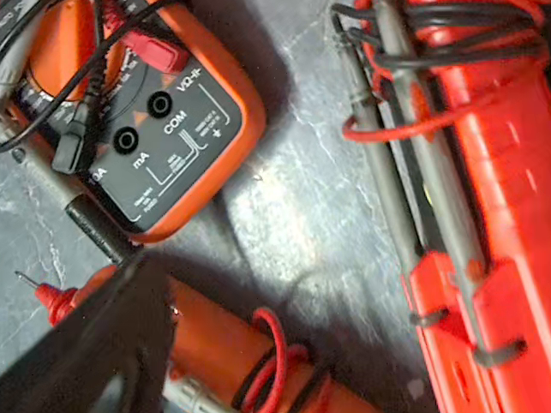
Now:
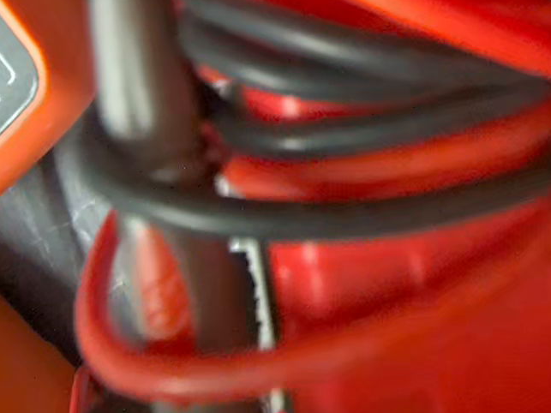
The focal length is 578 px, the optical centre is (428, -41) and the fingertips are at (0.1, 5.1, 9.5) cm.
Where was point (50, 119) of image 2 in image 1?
[245, 143]
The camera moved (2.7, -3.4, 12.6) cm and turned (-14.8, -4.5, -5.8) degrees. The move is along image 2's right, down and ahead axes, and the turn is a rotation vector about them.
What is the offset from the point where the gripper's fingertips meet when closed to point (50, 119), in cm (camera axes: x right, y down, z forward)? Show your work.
Match in image 1: (245, 143)
Lens distortion: small
With the camera's turn undone = (245, 143) rotated by (14.8, 4.5, 5.8) degrees = (291, -30)
Shift in x = 291 - 50 = 241 px
Pixels from centre = 291 - 428 = -137 px
Depth = (focal length × move right - pixels from centre × move ahead) / shift = (578 × 2.7 - (-137) × 12.6) / 241 = (1560.6 - (-1726.2)) / 241 = 3286.8 / 241 = 13.6 cm
Right of the camera ≈ -8.9 cm
Down from the camera ≈ 3.6 cm
From the fingertips = (right, down, depth) - fingertips = (-8.9, 3.6, 13.6) - (0.1, 5.1, 9.5) = (-9.0, -1.5, 4.1) cm
Between the fingers? no
